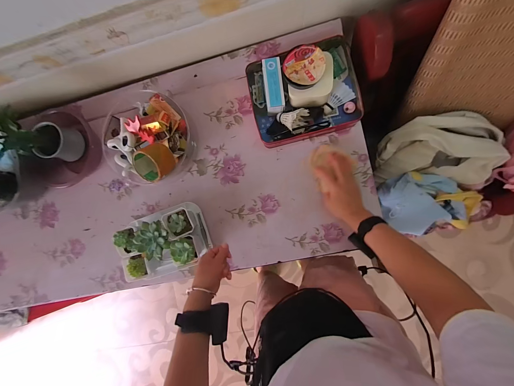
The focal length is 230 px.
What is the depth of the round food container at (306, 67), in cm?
52.0
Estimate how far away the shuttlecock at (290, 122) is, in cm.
59.1
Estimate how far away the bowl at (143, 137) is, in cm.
62.5
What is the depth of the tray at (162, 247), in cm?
63.2
